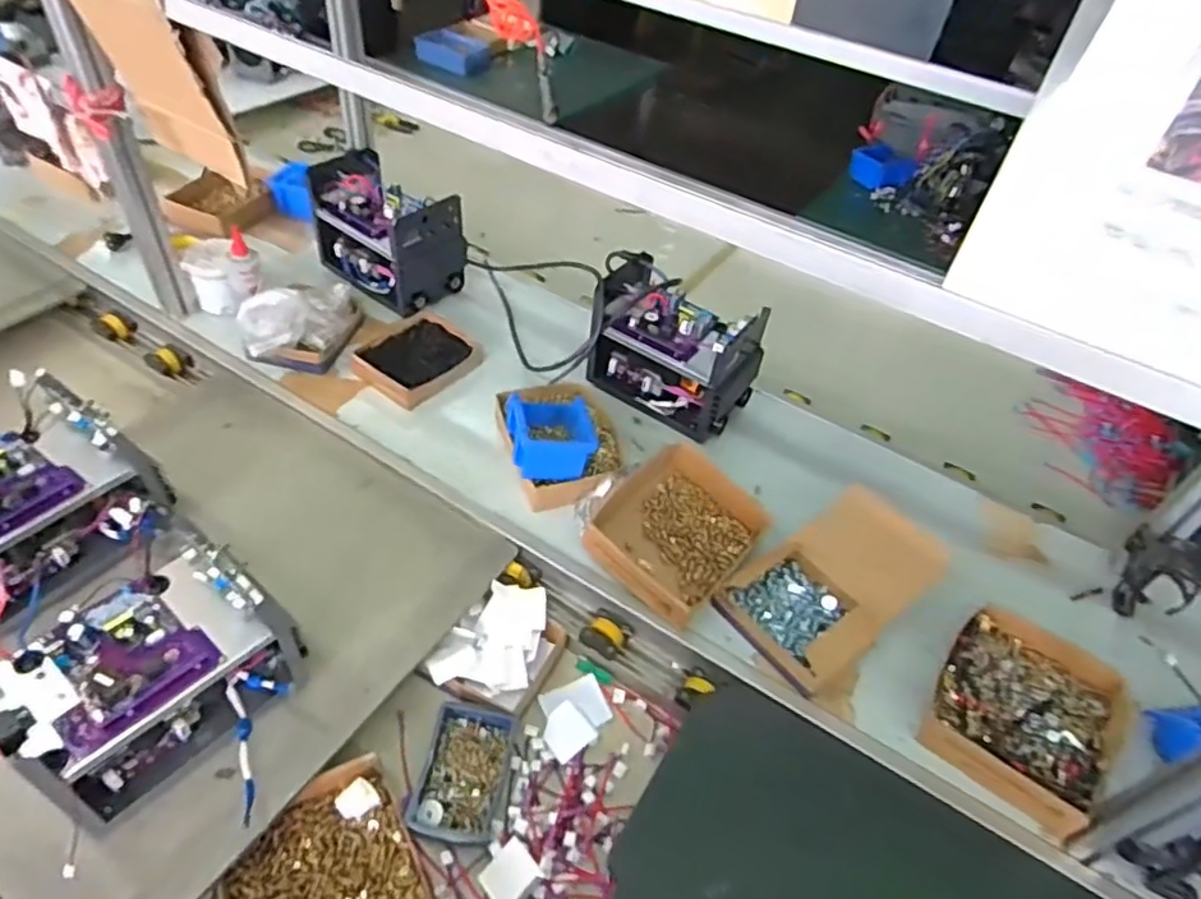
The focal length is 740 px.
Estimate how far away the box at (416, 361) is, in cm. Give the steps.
Edge pixels: (369, 386), (458, 329)
Actual span ≈ 17.6 cm
Span in the image = √((458 − 369)² + (386 − 329)²) = 106 px
Distance from the camera = focal length × actual span / span in the image = 740 × 17.6 / 106 = 122.9 cm
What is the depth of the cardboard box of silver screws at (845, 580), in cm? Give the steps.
Edge pixels: (761, 655), (903, 514)
Actual span ≈ 25.7 cm
Span in the image = √((903 − 761)² + (655 − 514)²) = 200 px
Distance from the camera = focal length × actual span / span in the image = 740 × 25.7 / 200 = 95.1 cm
